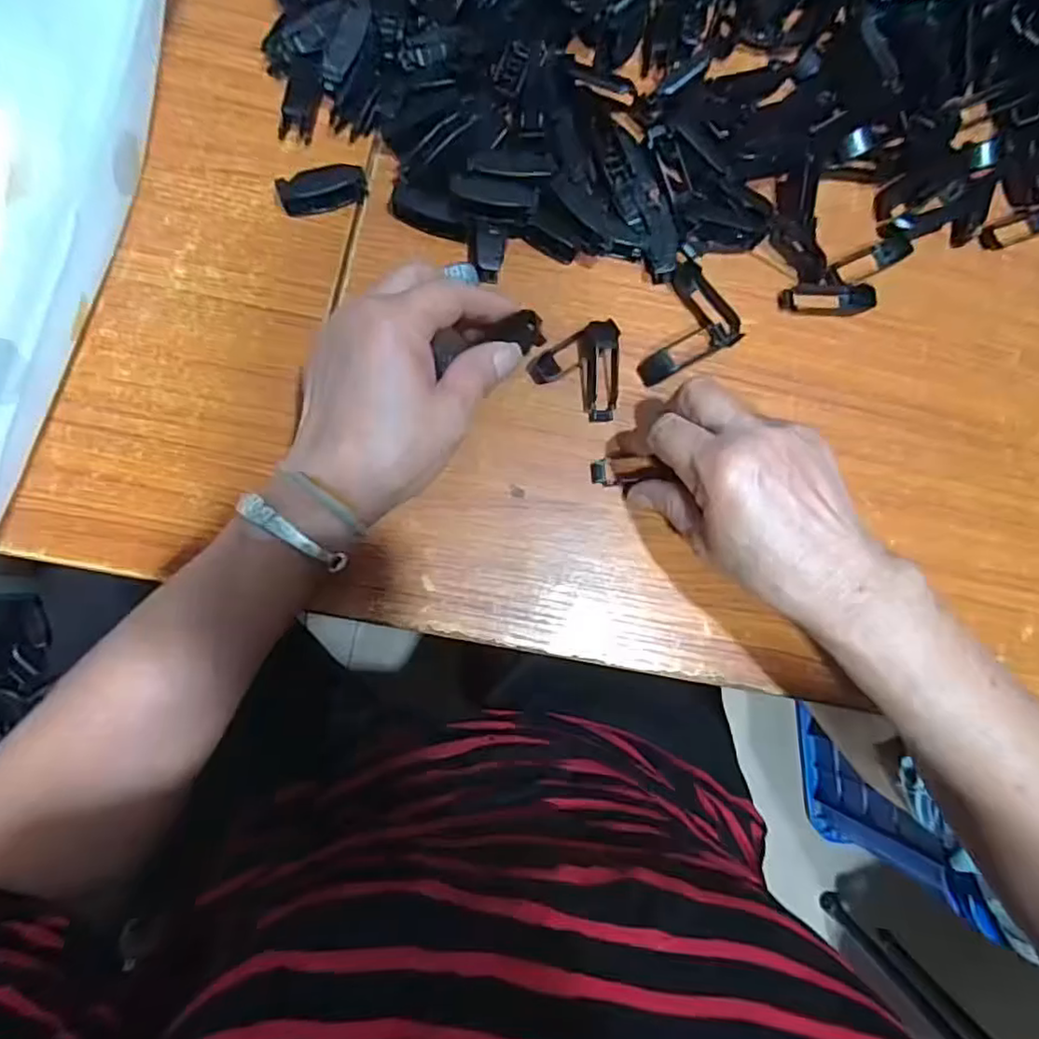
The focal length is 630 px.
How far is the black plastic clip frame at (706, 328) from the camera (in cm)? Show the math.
Endpoints: (636, 371), (739, 317)
True size: about 7.0 cm
Size in the image = sqrt((739 - 636)^2 + (371 - 317)^2) = 116 px
Depth = focal length * true size / size in the image = 630 * 7.0 / 116 = 38.0 cm
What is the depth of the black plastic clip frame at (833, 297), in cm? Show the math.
Endpoints: (776, 303), (877, 299)
True size: about 6.3 cm
Size in the image = sqrt((877 - 776)^2 + (303 - 299)^2) = 101 px
Depth = focal length * true size / size in the image = 630 * 6.3 / 101 = 39.3 cm
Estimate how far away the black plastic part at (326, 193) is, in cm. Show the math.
Endpoints: (277, 199), (367, 180)
True size: about 5.3 cm
Size in the image = sqrt((367 - 277)^2 + (199 - 180)^2) = 92 px
Depth = focal length * true size / size in the image = 630 * 5.3 / 92 = 36.3 cm
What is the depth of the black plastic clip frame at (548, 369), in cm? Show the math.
Endpoints: (592, 321), (592, 423)
True size: about 5.9 cm
Size in the image = 423 - 321 = 102 px
Depth = focal length * true size / size in the image = 630 * 5.9 / 102 = 36.4 cm
